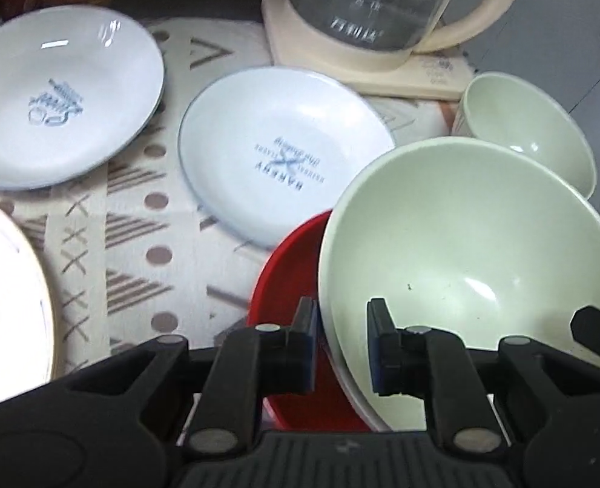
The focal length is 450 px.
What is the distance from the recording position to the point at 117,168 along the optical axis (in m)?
0.311

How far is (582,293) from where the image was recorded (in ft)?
0.604

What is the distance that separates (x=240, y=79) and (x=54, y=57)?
172 mm

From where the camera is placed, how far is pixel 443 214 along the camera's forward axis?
0.212 m

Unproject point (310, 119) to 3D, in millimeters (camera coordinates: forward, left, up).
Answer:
(365, -8, 103)

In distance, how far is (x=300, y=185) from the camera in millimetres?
342

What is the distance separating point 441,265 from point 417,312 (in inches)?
1.08

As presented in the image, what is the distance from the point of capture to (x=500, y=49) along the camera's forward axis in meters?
0.660

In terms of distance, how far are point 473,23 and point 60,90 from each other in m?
0.383

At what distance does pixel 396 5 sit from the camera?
319 mm

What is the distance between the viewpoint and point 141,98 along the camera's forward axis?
0.318m

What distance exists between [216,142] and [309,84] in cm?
9.4

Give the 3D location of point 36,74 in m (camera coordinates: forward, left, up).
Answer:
(0.320, 0.232, 0.137)

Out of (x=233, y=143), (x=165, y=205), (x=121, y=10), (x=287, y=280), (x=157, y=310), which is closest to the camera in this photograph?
(x=287, y=280)

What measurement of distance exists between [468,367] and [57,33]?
40.3cm

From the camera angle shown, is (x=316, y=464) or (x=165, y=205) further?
(x=165, y=205)

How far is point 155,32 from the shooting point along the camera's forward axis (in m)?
0.377

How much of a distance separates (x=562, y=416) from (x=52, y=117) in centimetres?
37.2

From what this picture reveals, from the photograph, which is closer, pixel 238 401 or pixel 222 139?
pixel 238 401

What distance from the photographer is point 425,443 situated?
0.198ft

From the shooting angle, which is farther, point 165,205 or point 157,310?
point 165,205

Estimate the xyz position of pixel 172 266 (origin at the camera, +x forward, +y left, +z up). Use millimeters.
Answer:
(290, 84, -16)

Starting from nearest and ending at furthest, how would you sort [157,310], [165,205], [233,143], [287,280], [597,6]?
[287,280] → [157,310] → [165,205] → [233,143] → [597,6]
